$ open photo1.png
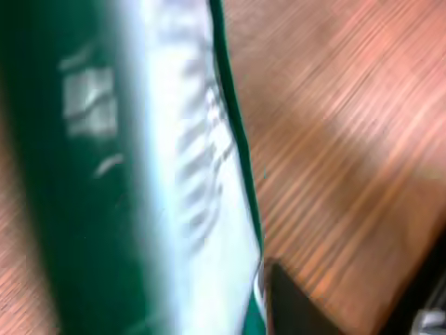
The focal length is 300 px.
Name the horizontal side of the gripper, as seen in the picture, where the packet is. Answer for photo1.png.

left

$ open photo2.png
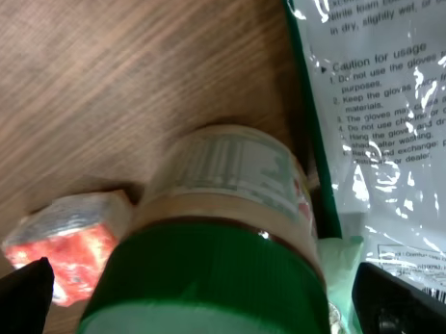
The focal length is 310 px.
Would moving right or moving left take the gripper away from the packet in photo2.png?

left

